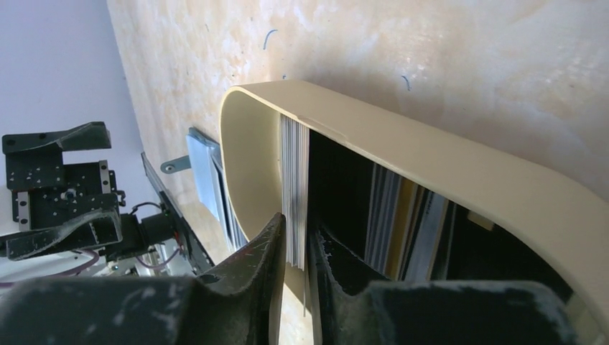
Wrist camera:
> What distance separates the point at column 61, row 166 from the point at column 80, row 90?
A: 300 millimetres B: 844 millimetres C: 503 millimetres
C
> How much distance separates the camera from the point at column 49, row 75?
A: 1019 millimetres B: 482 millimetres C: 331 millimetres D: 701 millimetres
D
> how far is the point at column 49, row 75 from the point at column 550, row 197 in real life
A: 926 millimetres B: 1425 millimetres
A
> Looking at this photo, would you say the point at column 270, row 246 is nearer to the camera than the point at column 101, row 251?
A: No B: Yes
B
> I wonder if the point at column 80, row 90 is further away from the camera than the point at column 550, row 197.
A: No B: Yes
B
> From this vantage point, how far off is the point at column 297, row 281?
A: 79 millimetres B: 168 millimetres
B
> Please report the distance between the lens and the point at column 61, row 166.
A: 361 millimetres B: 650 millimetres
A
